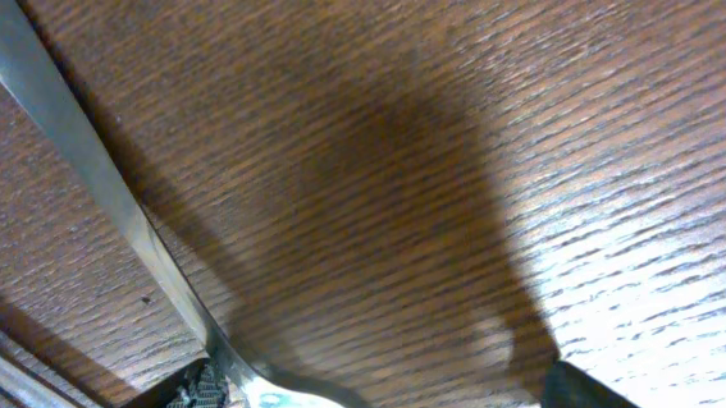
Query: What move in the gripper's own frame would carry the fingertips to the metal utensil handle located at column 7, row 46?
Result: Left 0.074 m, then up 0.070 m, then forward 0.017 m.
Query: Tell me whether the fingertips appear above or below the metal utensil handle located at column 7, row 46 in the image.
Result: Below.
